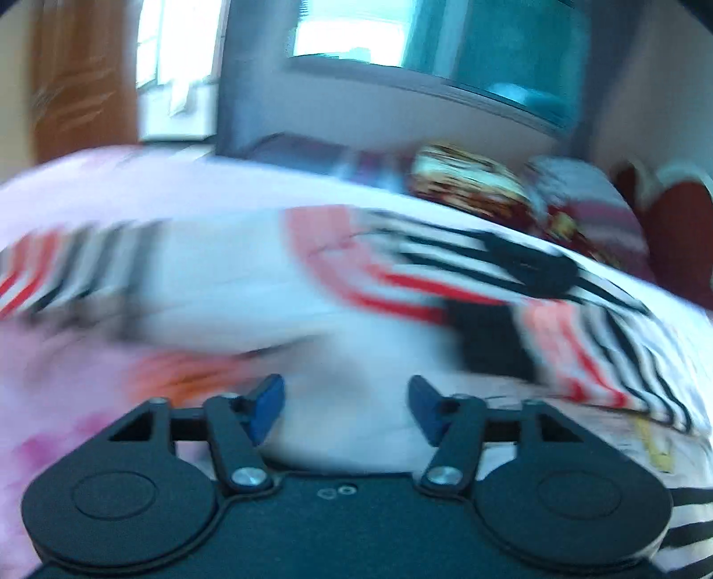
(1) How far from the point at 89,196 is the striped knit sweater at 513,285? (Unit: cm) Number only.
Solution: 51.1
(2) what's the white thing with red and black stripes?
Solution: it's a long-sleeved top laid out flat.
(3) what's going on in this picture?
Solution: a slightly blurry view over a black gripper shows a striped long-sleeved top spread out on a pale surface in a room with a window.
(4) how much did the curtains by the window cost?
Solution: i can't tell what they cost from a photo.
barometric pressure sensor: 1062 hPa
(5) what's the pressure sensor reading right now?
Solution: 1062 hPa
